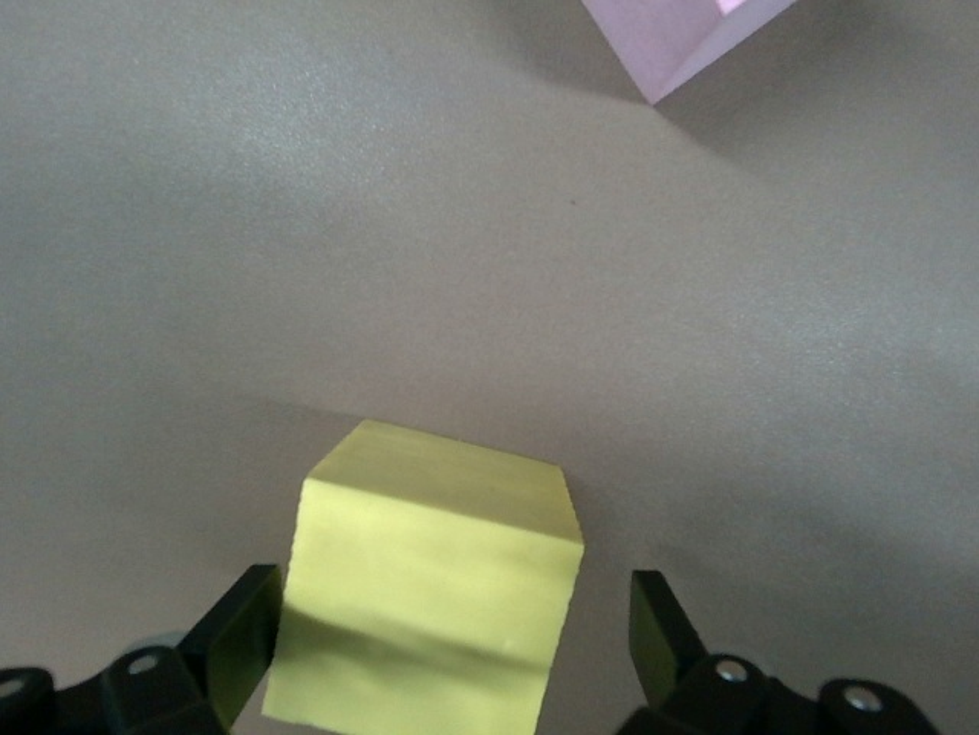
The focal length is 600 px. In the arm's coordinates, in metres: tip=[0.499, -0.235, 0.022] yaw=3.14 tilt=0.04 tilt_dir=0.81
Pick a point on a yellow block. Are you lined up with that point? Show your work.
Yellow block: at (433, 567)
Going straight down, the gripper lands at: (457, 598)
Gap right in the image ≈ -0.002 m
Gap up in the image ≈ 0.024 m
Image right, in the arm's axes = (cos(yaw), sin(yaw)) = (cos(3.14), sin(3.14)) = (-1.000, 0.002)
Image up, in the arm's axes = (-sin(yaw), cos(yaw)) = (-0.002, -1.000)
Move = gap right * image right + gap up * image up = -0.002 * (-1.000, 0.002) + 0.024 * (-0.002, -1.000) = (0.002, -0.024) m
Target = tip + move = (0.499, -0.235) + (0.002, -0.024) = (0.501, -0.259) m
Distance to move = sqrt(0.002^2 + (-0.024)^2) = 0.024 m
Lined up (within 0.02 m)? 0.024 >= 0.02, so no
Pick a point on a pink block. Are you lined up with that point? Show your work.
Pink block: at (664, 39)
Going straight down, the gripper lands at: (457, 598)
Gap right in the image ≈ 0.054 m
Gap up in the image ≈ 0.143 m
Image right, in the arm's axes = (cos(yaw), sin(yaw)) = (cos(3.14), sin(3.14)) = (-1.000, 0.002)
Image up, in the arm's axes = (-sin(yaw), cos(yaw)) = (-0.002, -1.000)
Move = gap right * image right + gap up * image up = 0.054 * (-1.000, 0.002) + 0.143 * (-0.002, -1.000) = (-0.054, -0.143) m
Target = tip + move = (0.499, -0.235) + (-0.054, -0.143) = (0.445, -0.378) m
Distance to move = sqrt((-0.054)^2 + (-0.143)^2) = 0.153 m
Lined up (within 0.02 m)? 0.153 >= 0.02, so no
